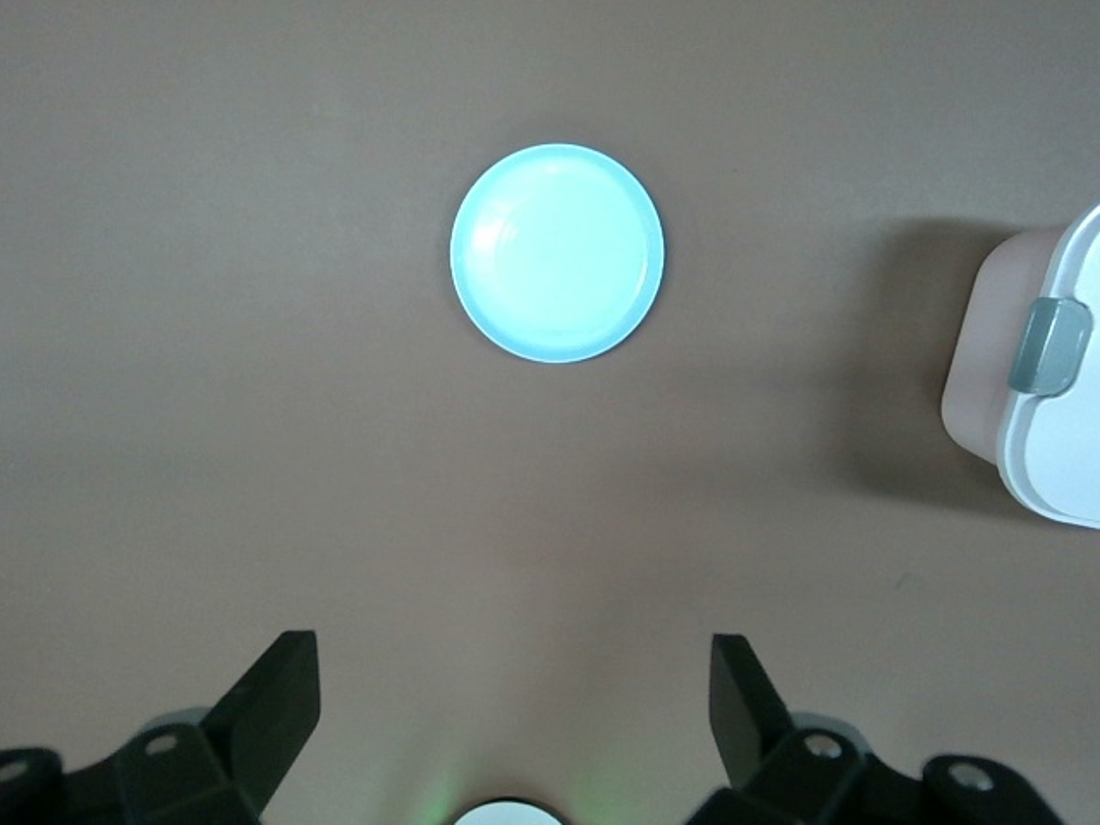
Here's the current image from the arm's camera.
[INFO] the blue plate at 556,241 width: 18.5 cm.
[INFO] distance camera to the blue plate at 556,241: 58.5 cm.
